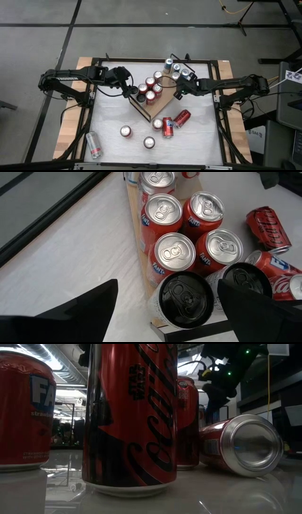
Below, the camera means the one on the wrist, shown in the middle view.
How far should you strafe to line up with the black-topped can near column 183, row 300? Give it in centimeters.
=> 2 cm to the right
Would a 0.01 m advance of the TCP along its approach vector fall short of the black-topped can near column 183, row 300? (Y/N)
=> Y
